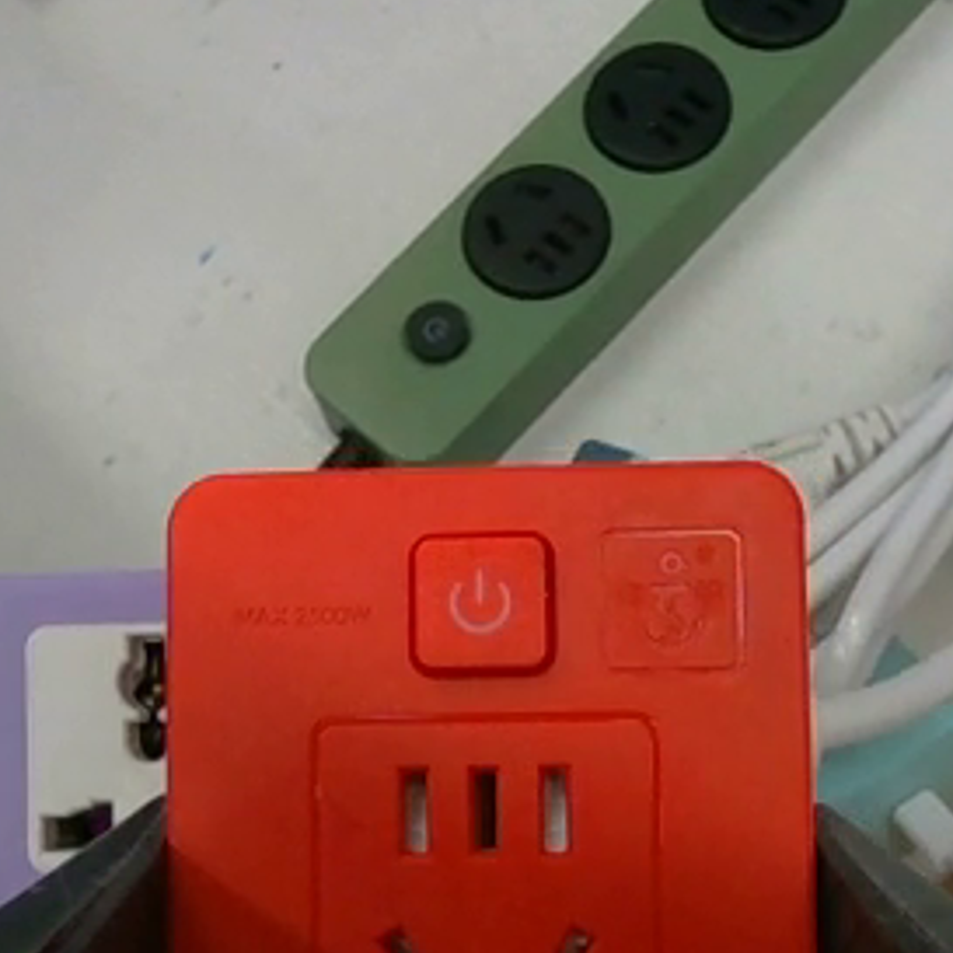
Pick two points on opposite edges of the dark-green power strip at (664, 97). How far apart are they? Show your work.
True size ~ 4.9 cm
Opposite edges: (612, 47), (752, 183)
Size in the image = sqrt((752 - 612)**2 + (183 - 47)**2) = 195 px
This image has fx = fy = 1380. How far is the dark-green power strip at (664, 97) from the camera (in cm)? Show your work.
Distance = focal length * true size / size in the image = 1380 * 4.9 / 195 = 34.7 cm
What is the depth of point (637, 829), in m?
0.121
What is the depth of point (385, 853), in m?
0.122
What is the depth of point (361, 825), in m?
0.122
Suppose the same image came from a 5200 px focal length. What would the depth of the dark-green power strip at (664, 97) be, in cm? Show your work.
Distance = focal length * true size / size in the image = 5200 * 4.9 / 195 = 130.7 cm
